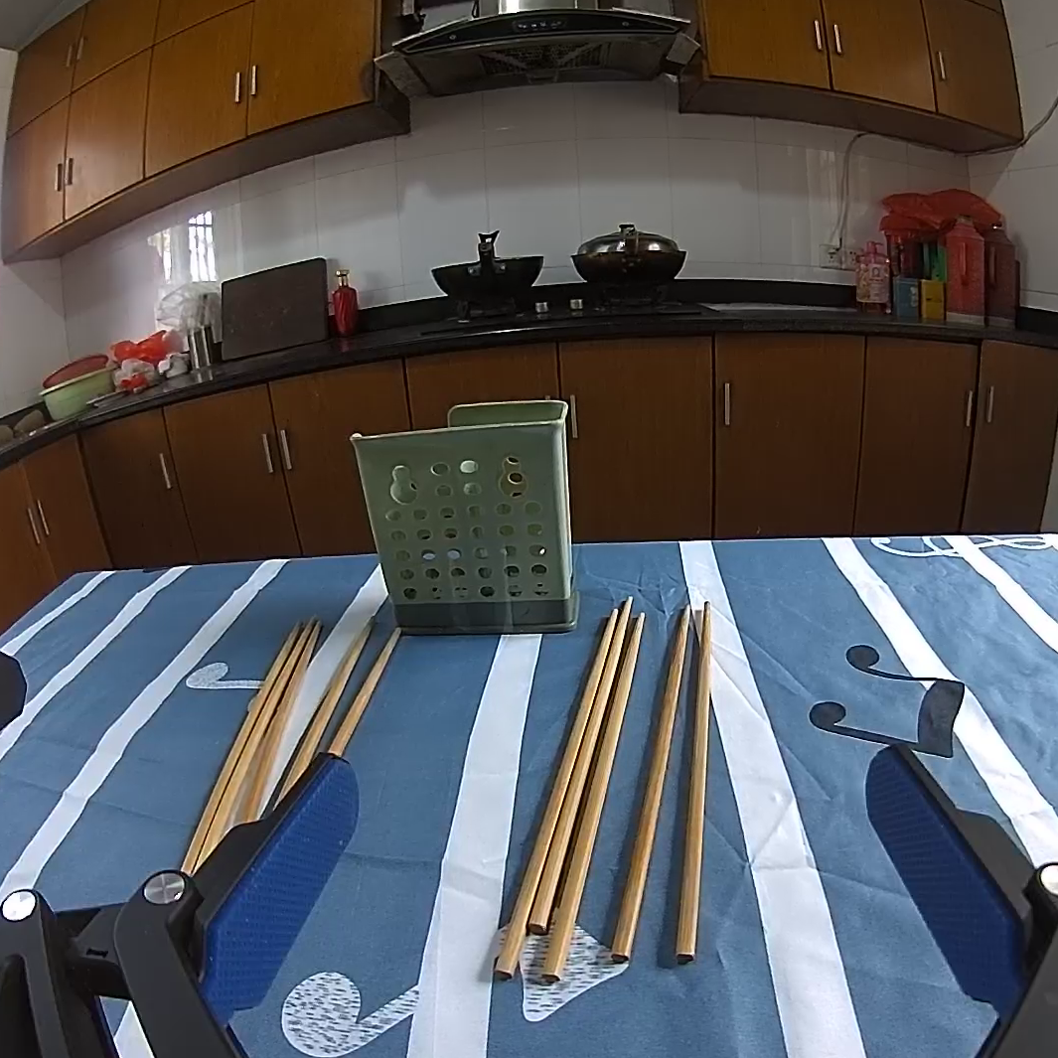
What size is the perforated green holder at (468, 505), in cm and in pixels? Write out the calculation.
Real size ~ 15.8 cm
Edges: (458, 405), (471, 631)
Size in the image = sqrt((471 - 458)**2 + (631 - 405)**2) = 226 px
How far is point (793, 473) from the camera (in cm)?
159.4
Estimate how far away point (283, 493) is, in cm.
150.3
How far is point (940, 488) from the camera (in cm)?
163.7
